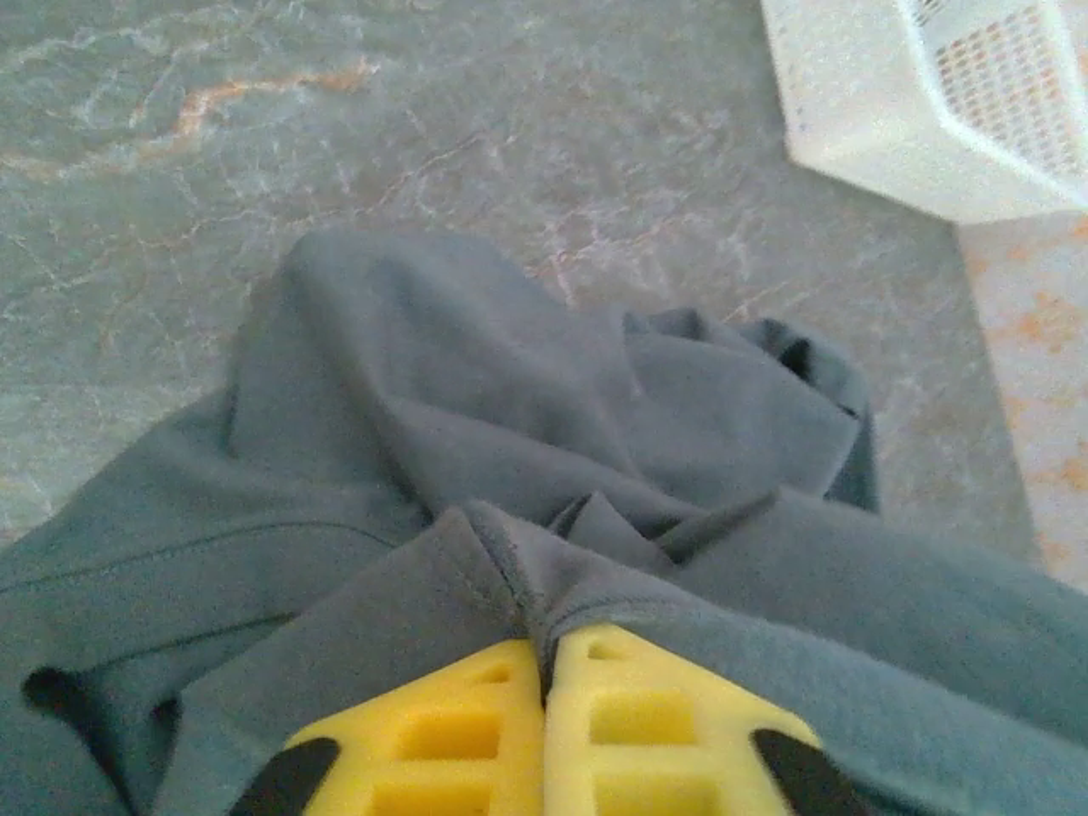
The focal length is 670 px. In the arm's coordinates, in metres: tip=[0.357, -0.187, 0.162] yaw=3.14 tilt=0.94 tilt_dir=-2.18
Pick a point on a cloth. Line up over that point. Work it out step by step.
Cloth: pixel (439, 466)
Where the gripper would land: (286, 630)
Offset right in the picture ≈ 0.035 m
Offset up in the picture ≈ 0.047 m
Picture right, in the arm's axes = (cos(yaw), sin(yaw)) = (cos(3.14), sin(3.14)) = (-1.000, 0.002)
Picture up, in the arm's axes = (-sin(yaw), cos(yaw)) = (-0.002, -1.000)
Move = offset right * picture right + offset up * picture up = 0.035 * (-1.000, 0.002) + 0.047 * (-0.002, -1.000) = (-0.035, -0.047) m
Goal = tip + move = (0.357, -0.187) + (-0.035, -0.047) = (0.322, -0.234) m
Length of the move = sqrt((-0.035)^2 + (-0.047)^2) = 0.059 m
Lined up before the move (within 0.02 m)? 0.059 >= 0.02, so no
